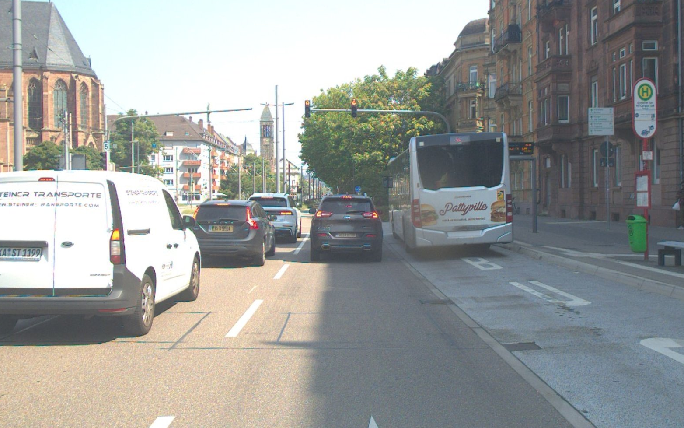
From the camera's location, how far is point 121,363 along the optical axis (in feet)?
22.1

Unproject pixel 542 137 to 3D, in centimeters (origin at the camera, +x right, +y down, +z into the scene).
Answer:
(1174, -428, 4108)

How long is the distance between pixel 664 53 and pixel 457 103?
48755 millimetres

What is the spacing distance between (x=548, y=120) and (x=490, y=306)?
105ft

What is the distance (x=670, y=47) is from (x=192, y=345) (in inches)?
1009

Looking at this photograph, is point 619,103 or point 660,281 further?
point 619,103

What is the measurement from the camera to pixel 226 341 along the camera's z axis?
7.80 m

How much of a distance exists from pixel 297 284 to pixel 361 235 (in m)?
4.67

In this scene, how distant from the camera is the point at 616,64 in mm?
30101

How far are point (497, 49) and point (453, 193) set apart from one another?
38451mm

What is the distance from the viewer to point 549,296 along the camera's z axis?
10.7 metres

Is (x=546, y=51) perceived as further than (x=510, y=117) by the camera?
No

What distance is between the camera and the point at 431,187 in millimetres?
17465

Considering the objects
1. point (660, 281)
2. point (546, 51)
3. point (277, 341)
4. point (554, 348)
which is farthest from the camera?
point (546, 51)

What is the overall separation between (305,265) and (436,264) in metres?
3.16

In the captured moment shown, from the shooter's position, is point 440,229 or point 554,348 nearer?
point 554,348

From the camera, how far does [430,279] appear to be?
13.8 meters

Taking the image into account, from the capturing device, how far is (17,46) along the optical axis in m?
24.3

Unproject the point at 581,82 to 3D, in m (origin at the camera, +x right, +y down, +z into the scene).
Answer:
(13.03, -6.81, 38.07)

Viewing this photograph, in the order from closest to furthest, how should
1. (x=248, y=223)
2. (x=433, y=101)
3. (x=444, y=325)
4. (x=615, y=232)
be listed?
(x=444, y=325)
(x=248, y=223)
(x=615, y=232)
(x=433, y=101)

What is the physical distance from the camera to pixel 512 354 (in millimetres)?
7133

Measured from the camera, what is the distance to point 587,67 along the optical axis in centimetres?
3726

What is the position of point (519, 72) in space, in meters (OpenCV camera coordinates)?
(13.02, -9.91, 51.50)
